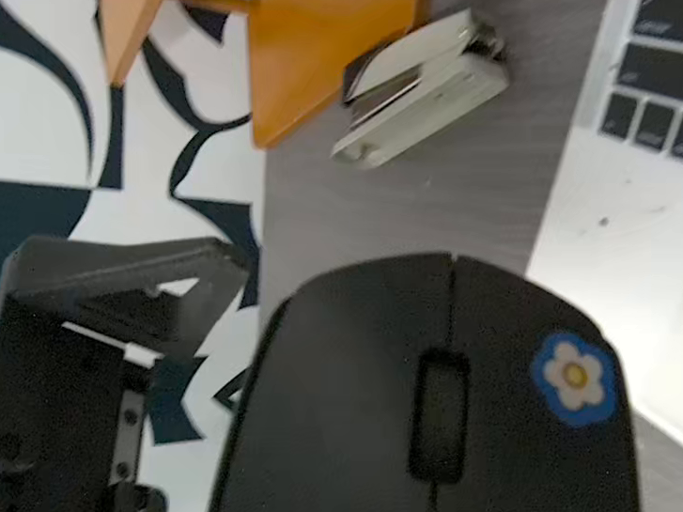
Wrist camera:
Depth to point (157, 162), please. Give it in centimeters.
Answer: approximately 69.2 cm
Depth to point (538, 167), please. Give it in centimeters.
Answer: approximately 32.7 cm
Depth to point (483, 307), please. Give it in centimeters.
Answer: approximately 8.6 cm
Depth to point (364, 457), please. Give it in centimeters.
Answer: approximately 7.7 cm
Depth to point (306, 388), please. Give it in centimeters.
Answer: approximately 8.2 cm
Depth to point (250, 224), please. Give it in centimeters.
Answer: approximately 73.8 cm
